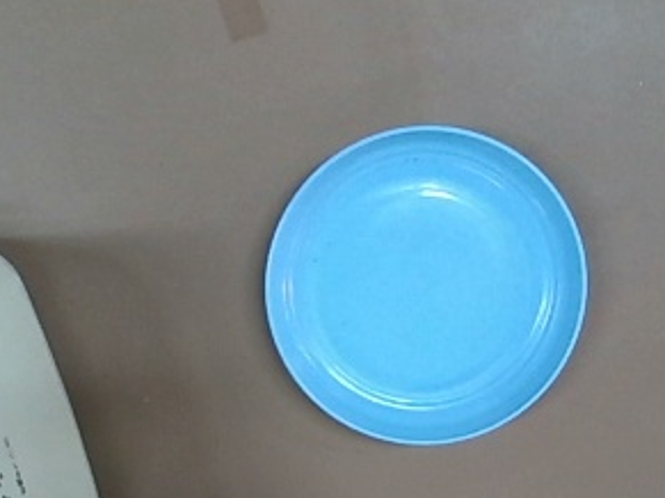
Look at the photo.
Query: How much distance separates the camera from the spot at pixel (x=213, y=490)? [centimeters] Tell me briefly.
Result: Depth: 58.1 cm.
Query: Any idea how far the spot at pixel (x=35, y=343) is from the spot at pixel (x=286, y=53)? [centimeters] Tell me briefly.
Result: About 23.4 cm.
Query: Estimate the camera's range to the spot at pixel (x=135, y=71). [centimeters] Tell me briefly.
Result: Roughly 55.8 cm.
Query: Looking at this photo, what's the depth of the spot at pixel (x=524, y=181)? [centimeters] Answer in a sentence.
Result: I'd say 54.7 cm.
Query: what is distance of the spot at pixel (x=35, y=343) to the camera
[centimeters] Answer in a sentence.
Result: I'd say 53.6 cm.
Query: Depth to the spot at pixel (x=213, y=348), please. [centimeters] Answer in a sentence.
Result: The spot at pixel (x=213, y=348) sits about 57.3 cm away.
Query: What's the depth to the spot at pixel (x=650, y=243)? [centimeters] Tell me briefly.
Result: Estimated at 56.9 cm.
Query: Tell me the distance between the spot at pixel (x=135, y=71) and the spot at pixel (x=213, y=348). [centimeters] Tell me briefly.
Result: Best guess: 17.8 cm.
